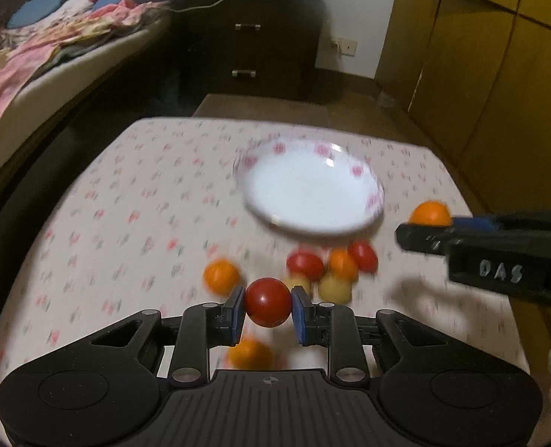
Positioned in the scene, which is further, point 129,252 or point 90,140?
point 90,140

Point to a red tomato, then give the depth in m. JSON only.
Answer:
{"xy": [268, 302], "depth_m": 0.138}

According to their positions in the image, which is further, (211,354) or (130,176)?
(130,176)

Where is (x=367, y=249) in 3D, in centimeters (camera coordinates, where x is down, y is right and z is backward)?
(2.7, 9.4, -27.6)

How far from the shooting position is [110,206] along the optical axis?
11.80 inches

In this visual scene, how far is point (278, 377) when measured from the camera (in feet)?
0.197

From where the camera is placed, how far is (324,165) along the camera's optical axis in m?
0.393

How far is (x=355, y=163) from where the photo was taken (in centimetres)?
37.6

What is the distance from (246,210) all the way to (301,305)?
21.7 centimetres

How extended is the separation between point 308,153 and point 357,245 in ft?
0.581

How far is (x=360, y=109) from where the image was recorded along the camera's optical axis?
52.03 inches

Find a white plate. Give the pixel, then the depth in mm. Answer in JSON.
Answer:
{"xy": [310, 190], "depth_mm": 361}

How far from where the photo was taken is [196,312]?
3.94 inches

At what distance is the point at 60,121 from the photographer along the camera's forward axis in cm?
32.2

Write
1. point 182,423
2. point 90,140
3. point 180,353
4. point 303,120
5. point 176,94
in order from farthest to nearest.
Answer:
point 176,94 → point 303,120 → point 90,140 → point 180,353 → point 182,423

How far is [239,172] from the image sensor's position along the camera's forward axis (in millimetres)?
331

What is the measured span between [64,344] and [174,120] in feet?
1.367

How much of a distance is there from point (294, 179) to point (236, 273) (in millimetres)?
174

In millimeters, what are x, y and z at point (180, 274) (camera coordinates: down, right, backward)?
(49, -92, -257)
